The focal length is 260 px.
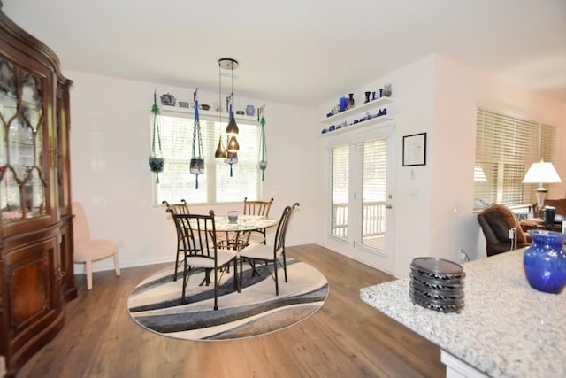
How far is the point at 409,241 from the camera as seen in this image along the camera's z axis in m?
3.39

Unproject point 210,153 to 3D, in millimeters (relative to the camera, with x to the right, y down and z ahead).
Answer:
(-1201, -582, 4359)

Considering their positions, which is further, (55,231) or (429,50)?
(429,50)

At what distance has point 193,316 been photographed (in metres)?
2.43

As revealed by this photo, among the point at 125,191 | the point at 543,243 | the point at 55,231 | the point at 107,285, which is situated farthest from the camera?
the point at 125,191

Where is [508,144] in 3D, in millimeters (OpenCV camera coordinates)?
(3389, -663, 3973)

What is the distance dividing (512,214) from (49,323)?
15.9ft

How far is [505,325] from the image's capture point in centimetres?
87

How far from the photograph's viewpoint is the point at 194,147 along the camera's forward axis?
412 cm

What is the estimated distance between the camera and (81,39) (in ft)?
8.87

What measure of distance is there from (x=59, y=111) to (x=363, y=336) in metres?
3.58

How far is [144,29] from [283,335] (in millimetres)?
3038

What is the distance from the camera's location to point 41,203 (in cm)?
207

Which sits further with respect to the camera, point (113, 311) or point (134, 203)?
point (134, 203)

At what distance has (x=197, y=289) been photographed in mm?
3016

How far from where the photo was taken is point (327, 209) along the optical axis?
4988 millimetres

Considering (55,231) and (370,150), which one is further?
(370,150)

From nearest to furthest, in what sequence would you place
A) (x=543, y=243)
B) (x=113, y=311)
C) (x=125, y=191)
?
(x=543, y=243) < (x=113, y=311) < (x=125, y=191)

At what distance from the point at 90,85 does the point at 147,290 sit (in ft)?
9.28

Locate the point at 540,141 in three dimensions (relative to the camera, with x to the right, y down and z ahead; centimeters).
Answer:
(437, -81, 449)

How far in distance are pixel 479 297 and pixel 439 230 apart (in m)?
2.39

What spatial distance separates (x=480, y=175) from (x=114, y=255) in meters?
5.03

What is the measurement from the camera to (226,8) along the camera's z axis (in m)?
2.19
